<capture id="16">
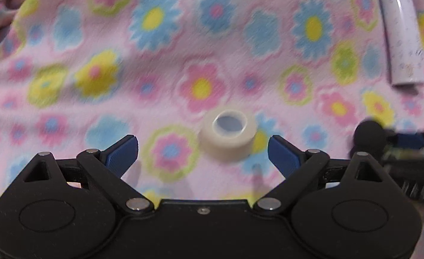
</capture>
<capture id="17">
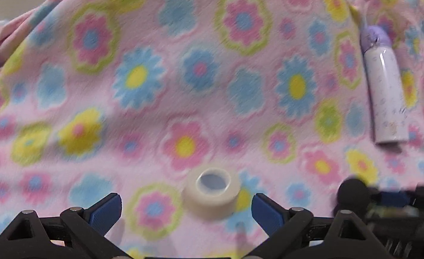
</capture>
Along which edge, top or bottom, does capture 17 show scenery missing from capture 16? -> top
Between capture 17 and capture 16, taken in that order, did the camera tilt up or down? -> down
